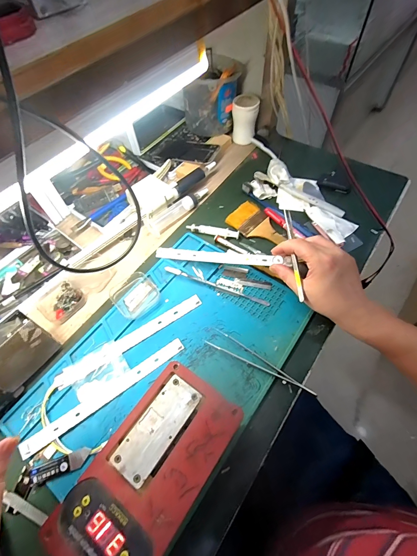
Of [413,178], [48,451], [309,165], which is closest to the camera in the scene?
[48,451]

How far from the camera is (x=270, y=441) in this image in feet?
1.08

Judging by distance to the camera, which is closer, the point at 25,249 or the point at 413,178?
the point at 25,249

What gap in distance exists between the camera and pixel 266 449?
324mm

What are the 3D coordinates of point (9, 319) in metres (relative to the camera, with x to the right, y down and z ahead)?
(-0.239, 0.049, 0.339)

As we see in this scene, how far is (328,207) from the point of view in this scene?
19.84 inches

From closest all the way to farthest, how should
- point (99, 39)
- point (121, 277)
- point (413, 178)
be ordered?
point (99, 39), point (121, 277), point (413, 178)

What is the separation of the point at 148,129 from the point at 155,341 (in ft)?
1.84

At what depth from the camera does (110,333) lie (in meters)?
0.41

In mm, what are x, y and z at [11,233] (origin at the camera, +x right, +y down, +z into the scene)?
(-350, -78, 501)

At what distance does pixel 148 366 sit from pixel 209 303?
0.12 metres

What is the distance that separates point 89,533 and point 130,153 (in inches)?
23.81

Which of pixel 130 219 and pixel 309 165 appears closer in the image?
pixel 130 219

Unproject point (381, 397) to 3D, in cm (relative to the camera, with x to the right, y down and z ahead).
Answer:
(61.7, 42.4, 100.4)

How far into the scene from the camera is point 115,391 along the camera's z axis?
36.7cm

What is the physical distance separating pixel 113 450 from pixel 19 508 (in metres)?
0.14

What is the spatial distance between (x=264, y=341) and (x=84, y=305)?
278mm

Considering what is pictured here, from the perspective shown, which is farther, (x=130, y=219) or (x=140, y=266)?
(x=130, y=219)

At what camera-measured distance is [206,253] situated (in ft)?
1.53

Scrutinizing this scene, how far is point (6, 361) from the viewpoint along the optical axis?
33.3cm

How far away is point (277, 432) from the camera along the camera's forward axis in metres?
0.33

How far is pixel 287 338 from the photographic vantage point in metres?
0.39

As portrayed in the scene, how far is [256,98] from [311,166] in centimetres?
17.9
